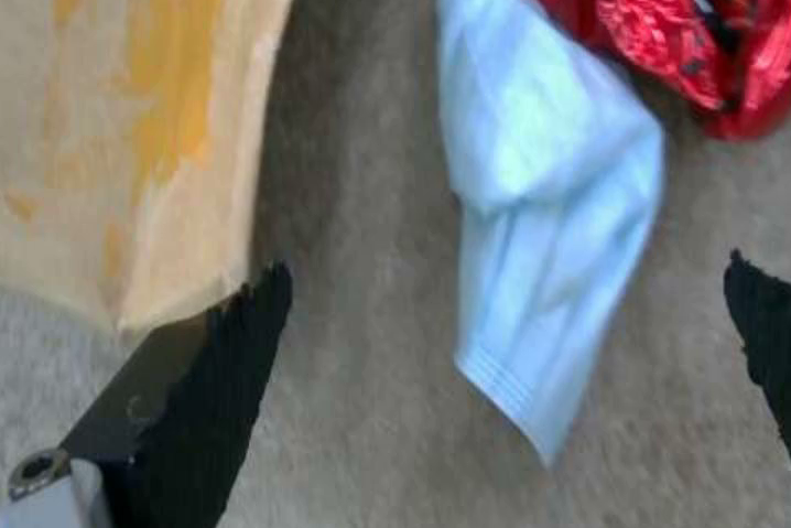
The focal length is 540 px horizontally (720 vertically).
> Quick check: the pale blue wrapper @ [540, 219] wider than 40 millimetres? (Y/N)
Y
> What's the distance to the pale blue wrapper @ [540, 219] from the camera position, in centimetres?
16 centimetres
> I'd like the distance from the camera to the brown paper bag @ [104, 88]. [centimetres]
14 centimetres
